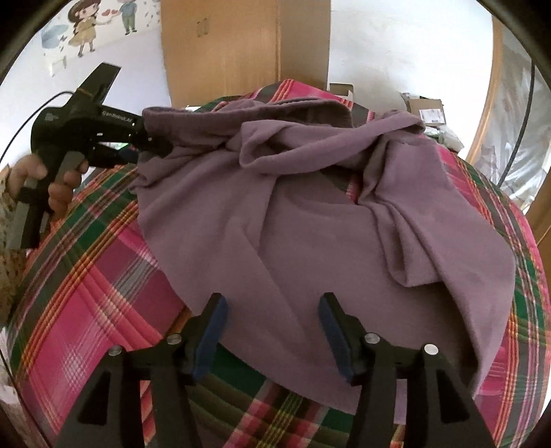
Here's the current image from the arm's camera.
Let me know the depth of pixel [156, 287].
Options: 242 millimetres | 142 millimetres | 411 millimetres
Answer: 142 millimetres
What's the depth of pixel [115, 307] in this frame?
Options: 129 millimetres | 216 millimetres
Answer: 129 millimetres
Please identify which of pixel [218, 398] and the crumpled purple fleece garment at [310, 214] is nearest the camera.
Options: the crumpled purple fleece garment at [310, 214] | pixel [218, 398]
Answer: pixel [218, 398]
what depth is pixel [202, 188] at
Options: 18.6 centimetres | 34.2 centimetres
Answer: 18.6 centimetres
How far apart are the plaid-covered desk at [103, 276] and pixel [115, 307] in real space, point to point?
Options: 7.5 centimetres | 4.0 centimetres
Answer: 4.0 centimetres
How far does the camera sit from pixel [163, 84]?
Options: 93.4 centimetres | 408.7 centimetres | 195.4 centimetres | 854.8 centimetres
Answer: 93.4 centimetres
